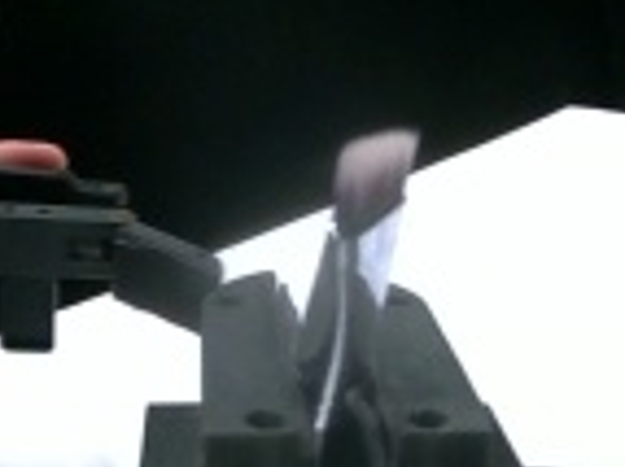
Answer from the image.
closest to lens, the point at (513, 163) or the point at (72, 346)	the point at (72, 346)
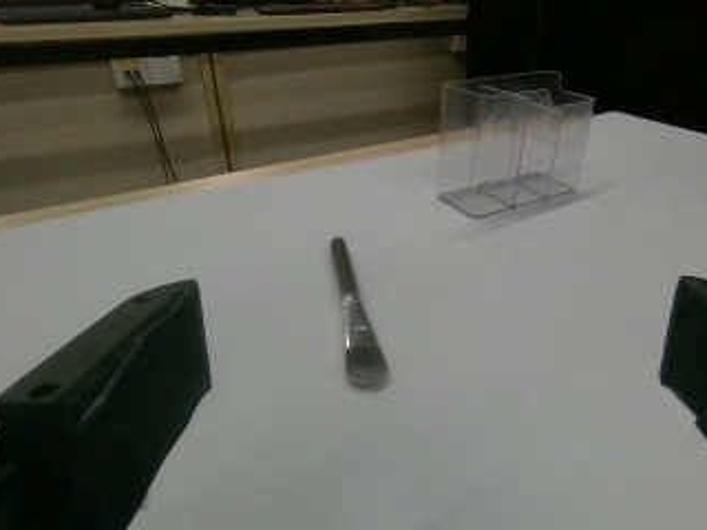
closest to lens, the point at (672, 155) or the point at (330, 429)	the point at (330, 429)
